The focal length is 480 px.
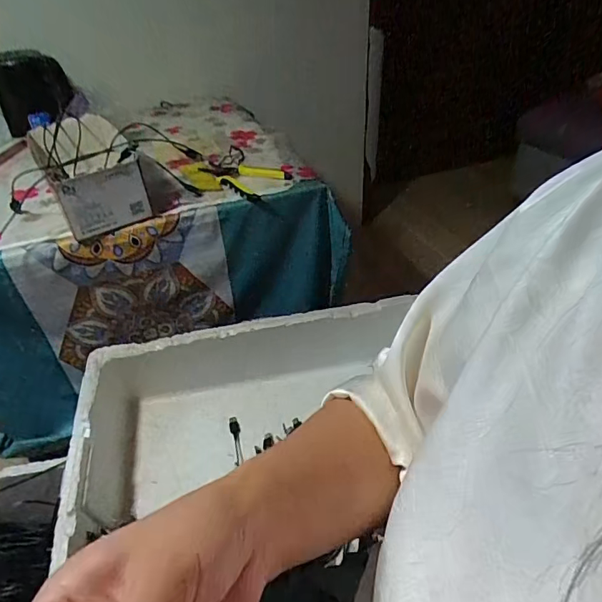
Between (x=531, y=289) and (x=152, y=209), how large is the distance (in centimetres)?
62.7

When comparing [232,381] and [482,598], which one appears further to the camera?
[232,381]

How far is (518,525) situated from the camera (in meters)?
0.207

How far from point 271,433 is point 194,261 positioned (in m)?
0.324

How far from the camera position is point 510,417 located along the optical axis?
0.225m

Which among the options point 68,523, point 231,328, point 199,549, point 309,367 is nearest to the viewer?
point 199,549

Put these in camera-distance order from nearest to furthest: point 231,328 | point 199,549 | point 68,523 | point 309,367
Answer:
point 199,549 < point 68,523 < point 231,328 < point 309,367

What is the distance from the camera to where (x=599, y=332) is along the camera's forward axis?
0.669 feet

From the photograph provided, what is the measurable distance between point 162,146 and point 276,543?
0.776m

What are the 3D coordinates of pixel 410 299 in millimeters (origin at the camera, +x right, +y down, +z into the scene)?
(191, -3, 836)

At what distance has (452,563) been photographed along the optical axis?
0.735 ft

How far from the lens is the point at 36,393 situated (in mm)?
817

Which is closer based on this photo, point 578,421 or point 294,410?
point 578,421

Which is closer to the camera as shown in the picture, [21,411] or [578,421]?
[578,421]

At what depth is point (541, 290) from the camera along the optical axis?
22.9cm

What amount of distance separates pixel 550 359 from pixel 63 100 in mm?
950

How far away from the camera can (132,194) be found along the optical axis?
0.705 metres

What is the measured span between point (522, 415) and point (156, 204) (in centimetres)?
65.0

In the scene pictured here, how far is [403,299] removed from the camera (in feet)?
2.739

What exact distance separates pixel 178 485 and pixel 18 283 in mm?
408

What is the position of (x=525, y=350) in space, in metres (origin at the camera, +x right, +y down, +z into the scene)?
(0.107, 0.024, 0.227)

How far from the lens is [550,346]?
0.217m

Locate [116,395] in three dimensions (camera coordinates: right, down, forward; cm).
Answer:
(-30.9, 15.9, 80.1)
